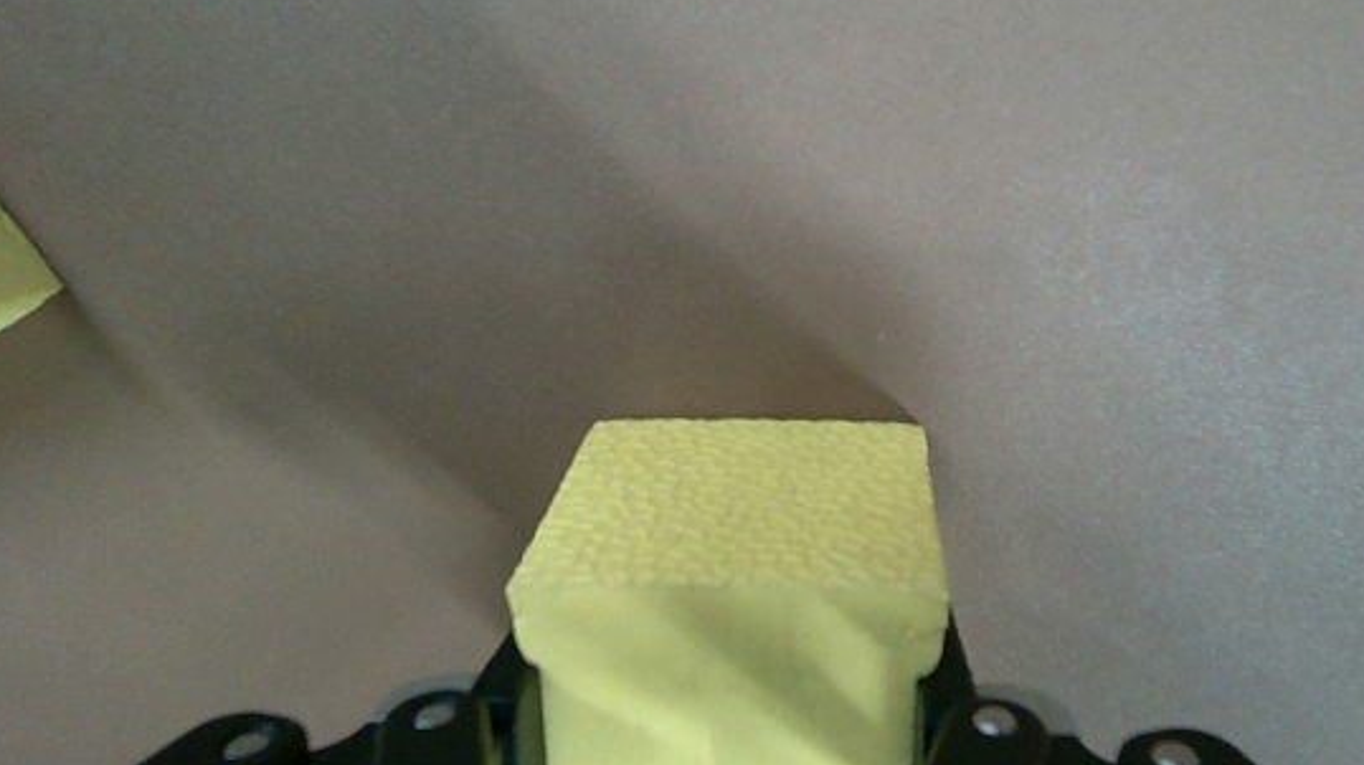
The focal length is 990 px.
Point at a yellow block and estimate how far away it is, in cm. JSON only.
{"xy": [731, 588], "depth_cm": 12.3}
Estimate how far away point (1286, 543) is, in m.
0.18
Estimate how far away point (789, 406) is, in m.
0.18
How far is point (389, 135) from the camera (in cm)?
17.0
